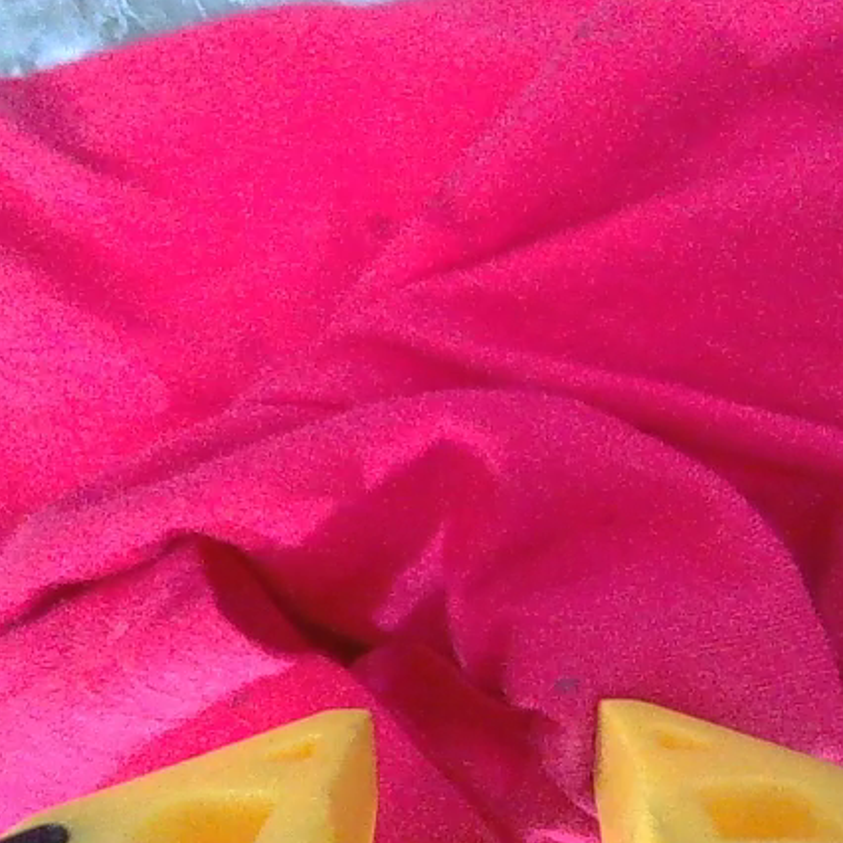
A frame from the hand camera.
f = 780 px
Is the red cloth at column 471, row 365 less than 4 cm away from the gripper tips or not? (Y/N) N
